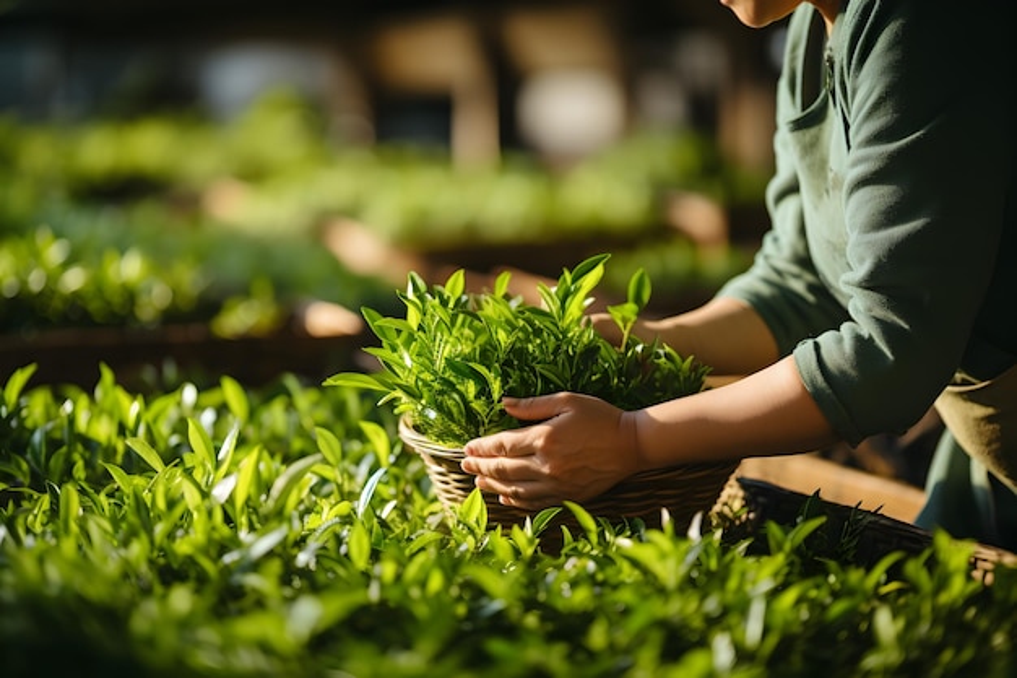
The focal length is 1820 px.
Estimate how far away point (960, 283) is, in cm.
159.0
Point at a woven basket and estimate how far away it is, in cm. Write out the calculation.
Pixel: (605, 506)
Endpoints: (429, 473), (715, 499)
Size in the image = √((715 - 429)² + (499 - 473)²) = 287 px
Physical size ≈ 27.0 cm
Distance = focal length · physical size / size in the image = 1820 · 27.0 / 287 = 171.2 cm
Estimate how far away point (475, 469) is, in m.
1.683
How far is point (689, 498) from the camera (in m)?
1.716
